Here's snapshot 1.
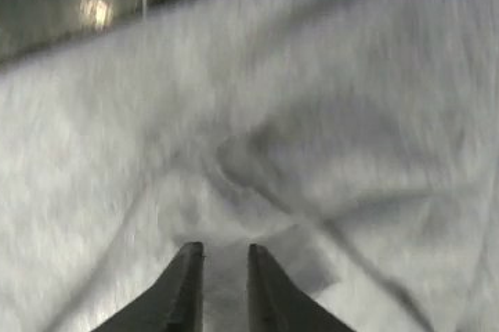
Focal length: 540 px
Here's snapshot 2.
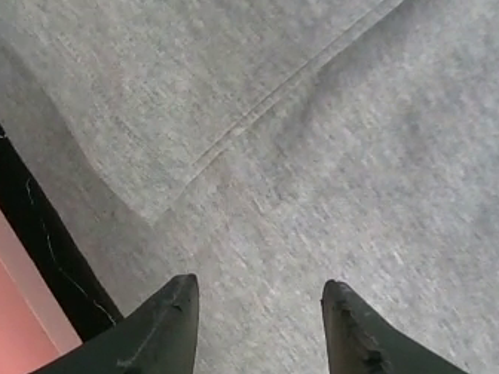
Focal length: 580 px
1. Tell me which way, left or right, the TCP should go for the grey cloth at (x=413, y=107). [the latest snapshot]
Right.
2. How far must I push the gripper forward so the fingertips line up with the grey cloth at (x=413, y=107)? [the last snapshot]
0.083 m.
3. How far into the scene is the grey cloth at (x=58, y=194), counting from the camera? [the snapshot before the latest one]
0.186 m.
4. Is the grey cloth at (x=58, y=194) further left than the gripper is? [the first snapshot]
Yes.
